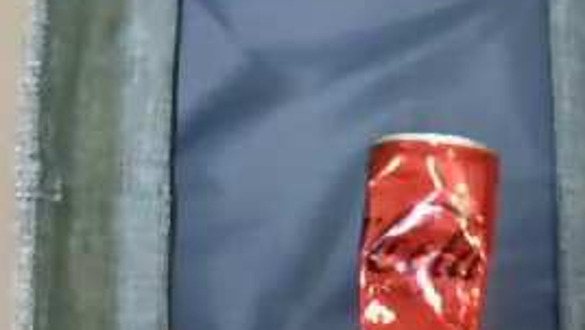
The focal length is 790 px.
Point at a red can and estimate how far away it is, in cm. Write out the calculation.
Pixel: (433, 184)
Edges: (360, 305), (480, 306)
Apparent size = √((480 − 360)² + (306 − 305)²) = 120 px
Physical size ≈ 4.3 cm
Distance = focal length × physical size / apparent size = 790 × 4.3 / 120 = 28.3 cm
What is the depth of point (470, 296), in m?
0.280
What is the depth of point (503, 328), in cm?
32.5
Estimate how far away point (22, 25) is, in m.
0.349
